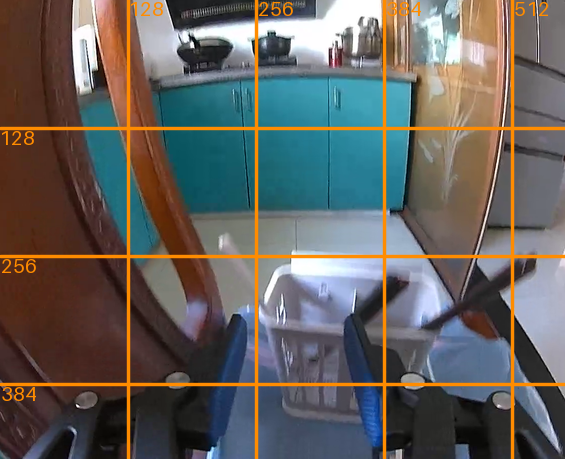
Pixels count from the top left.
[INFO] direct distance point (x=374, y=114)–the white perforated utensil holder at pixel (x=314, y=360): 56 inches.
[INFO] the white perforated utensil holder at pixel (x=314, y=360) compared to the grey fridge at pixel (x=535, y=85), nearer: The white perforated utensil holder.
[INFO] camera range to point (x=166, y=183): 11 inches.
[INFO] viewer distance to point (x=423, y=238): 55 inches.
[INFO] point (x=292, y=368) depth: 10 inches.
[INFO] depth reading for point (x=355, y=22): 64 inches.
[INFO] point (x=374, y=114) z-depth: 56 inches.
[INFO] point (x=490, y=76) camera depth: 29 inches.
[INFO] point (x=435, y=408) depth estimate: 2 inches.
